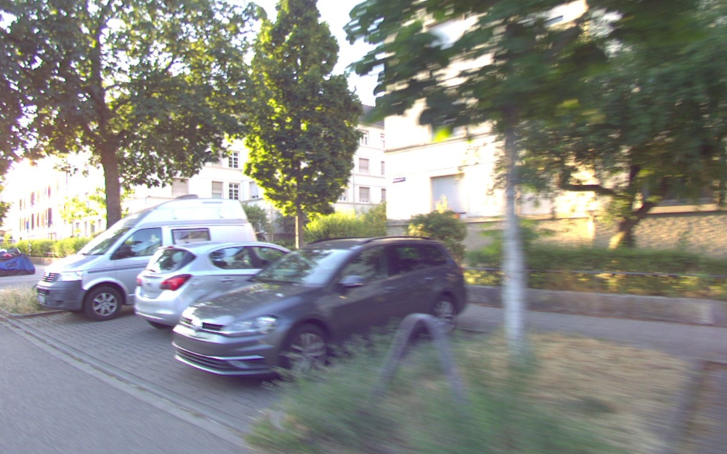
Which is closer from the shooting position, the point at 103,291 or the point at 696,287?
the point at 696,287

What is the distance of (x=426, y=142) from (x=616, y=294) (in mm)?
11880

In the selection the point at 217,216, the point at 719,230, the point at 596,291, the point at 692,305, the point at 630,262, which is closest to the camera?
the point at 692,305

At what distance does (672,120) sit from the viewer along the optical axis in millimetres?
7982

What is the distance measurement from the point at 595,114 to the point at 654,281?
3842 mm

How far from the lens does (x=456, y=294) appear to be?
23.0 feet

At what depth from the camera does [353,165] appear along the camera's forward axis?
1780 centimetres

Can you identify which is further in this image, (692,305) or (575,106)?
(692,305)

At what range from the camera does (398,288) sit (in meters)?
5.82

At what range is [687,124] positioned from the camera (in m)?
8.63

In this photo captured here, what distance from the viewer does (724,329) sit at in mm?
6949

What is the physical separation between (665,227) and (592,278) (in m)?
6.08

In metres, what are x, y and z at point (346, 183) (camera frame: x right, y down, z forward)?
(-0.65, -1.57, 17.25)

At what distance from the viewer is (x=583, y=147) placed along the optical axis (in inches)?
346

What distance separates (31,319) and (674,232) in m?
15.8

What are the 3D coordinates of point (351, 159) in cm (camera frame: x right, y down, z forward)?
(-48, -256, 1825)

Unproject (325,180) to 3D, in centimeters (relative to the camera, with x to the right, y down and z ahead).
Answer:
(-134, -159, 1634)

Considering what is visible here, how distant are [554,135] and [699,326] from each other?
4.02m

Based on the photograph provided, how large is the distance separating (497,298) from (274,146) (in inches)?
397

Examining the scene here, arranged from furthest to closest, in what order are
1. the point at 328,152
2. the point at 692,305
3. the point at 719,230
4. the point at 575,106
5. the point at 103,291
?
the point at 328,152 → the point at 719,230 → the point at 103,291 → the point at 692,305 → the point at 575,106

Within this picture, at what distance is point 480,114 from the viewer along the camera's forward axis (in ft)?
14.8

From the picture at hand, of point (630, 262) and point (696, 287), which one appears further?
point (630, 262)

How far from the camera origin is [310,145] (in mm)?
15879
